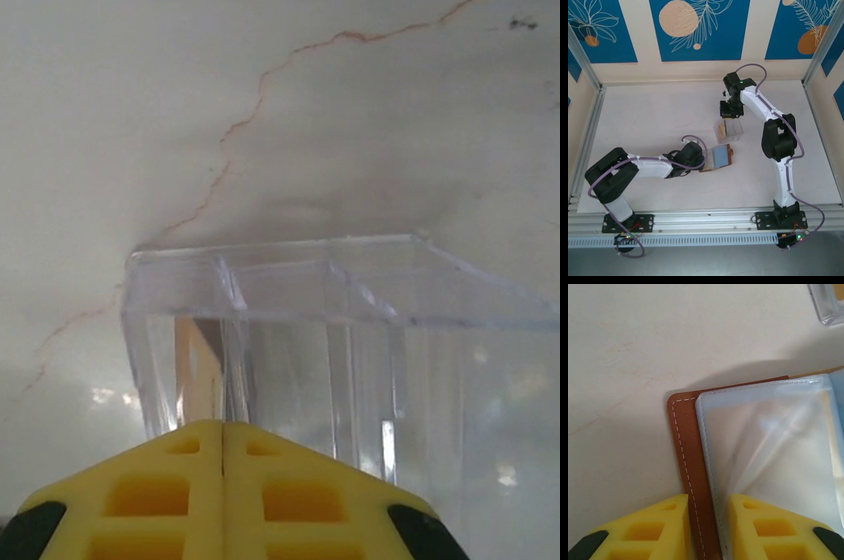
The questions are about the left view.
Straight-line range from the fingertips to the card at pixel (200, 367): 0.09 m.
